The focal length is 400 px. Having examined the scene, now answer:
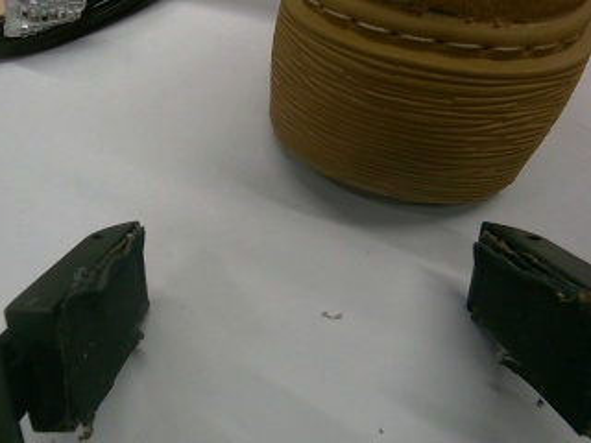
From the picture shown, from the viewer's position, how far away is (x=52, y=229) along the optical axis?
11.3cm

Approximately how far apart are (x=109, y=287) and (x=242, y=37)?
0.478ft

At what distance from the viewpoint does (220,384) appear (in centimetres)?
8.9

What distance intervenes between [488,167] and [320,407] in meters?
0.071

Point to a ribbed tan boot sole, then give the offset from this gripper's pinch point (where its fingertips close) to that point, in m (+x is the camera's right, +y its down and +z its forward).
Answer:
(431, 102), offset (0.028, -0.033, -0.022)

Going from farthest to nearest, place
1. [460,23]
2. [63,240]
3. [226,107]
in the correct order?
[226,107] > [63,240] > [460,23]

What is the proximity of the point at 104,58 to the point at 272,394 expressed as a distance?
0.155 meters

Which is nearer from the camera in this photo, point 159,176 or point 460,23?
point 460,23

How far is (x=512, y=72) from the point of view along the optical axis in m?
0.088

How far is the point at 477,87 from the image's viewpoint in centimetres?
8.9

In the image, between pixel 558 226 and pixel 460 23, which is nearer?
pixel 460 23

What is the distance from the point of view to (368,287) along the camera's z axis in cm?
10.6

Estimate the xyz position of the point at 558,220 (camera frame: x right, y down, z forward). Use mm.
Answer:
(77, 0, 122)

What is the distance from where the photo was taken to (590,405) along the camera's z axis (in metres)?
0.063

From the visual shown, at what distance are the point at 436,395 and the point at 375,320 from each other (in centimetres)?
2.1

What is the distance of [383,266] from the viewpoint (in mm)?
110

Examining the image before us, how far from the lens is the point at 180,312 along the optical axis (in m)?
0.099

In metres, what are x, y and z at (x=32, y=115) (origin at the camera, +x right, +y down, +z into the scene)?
(-0.098, -0.040, 0.143)
